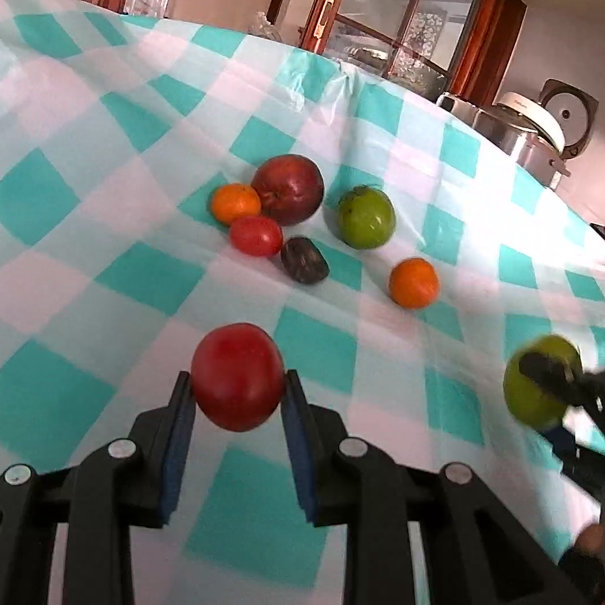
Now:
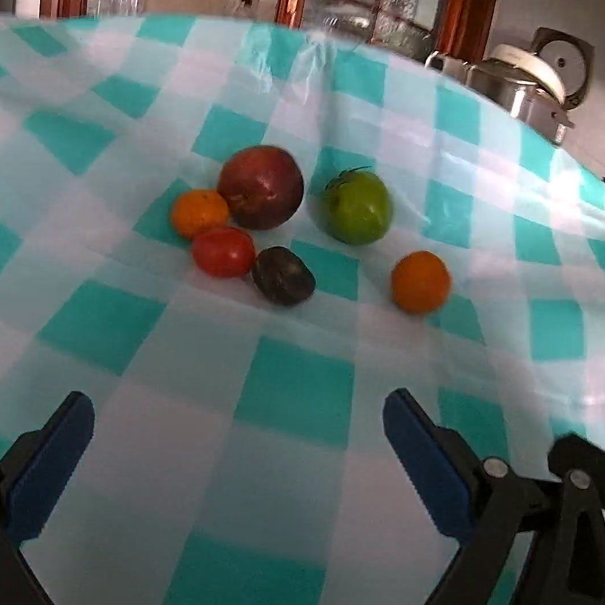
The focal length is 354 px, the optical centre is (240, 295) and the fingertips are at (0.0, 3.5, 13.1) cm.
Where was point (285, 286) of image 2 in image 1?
[307, 268]
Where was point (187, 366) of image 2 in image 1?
[224, 318]
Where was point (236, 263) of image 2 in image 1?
[266, 245]
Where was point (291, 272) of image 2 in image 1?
[312, 258]
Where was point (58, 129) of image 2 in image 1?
[123, 110]
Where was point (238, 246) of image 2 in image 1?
[269, 231]
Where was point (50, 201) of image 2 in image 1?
[109, 171]
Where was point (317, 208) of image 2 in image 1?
[330, 214]
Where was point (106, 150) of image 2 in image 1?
[161, 137]
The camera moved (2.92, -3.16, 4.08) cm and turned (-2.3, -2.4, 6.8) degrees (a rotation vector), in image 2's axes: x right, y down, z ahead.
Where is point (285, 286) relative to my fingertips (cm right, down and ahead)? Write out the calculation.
Match in image 1: (307, 268)
Lens distortion: small
Without the rotation = (307, 268) rotated by (2.3, 2.4, -6.8) degrees = (318, 245)
Shift in y = 245 - 286 = -41 px
Pixels from centre = 245 - 295 = -50 px
Depth = (focal length * move down - pixels from centre * move ahead) / shift = (354 * (-3.16) - (-50) * 4.08) / (-41) = (-1118.64 - (-204)) / (-41) = -914.64 / (-41) = 22.3 cm
Right of the camera = (x - centre x) * depth / focal length = (285 - 240) * 22.3 / 354 = 2.8 cm
Down from the camera = (y - centre y) * depth / focal length = (286 - 295) * 22.3 / 354 = -0.6 cm
Offset = (right, down, depth) - fingertips = (2.8, -0.6, 22.3) - (0.0, 3.5, 13.1) = (2.8, -4.1, 9.2) cm
Is that point where the fingertips would close? no
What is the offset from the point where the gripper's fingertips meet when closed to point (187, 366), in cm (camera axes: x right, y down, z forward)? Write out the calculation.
Match in image 1: (224, 318)
Lens distortion: small
Without the rotation = (224, 318) rotated by (2.3, 2.4, -6.8) degrees = (241, 305)
Shift in y = 305 - 366 = -61 px
Pixels from centre = 305 - 295 = 10 px
Depth = (focal length * move down - pixels from centre * move ahead) / shift = (354 * (-3.16) - 10 * 4.08) / (-61) = (-1118.64 - 40.8) / (-61) = -1159.44 / (-61) = 19.0 cm
Right of the camera = (x - centre x) * depth / focal length = (187 - 240) * 19.0 / 354 = -2.8 cm
Down from the camera = (y - centre y) * depth / focal length = (366 - 295) * 19.0 / 354 = 3.8 cm
Offset = (right, down, depth) - fingertips = (-2.8, 3.8, 19.0) - (0.0, 3.5, 13.1) = (-2.8, 0.3, 5.9) cm
Is that point where the fingertips would close? no
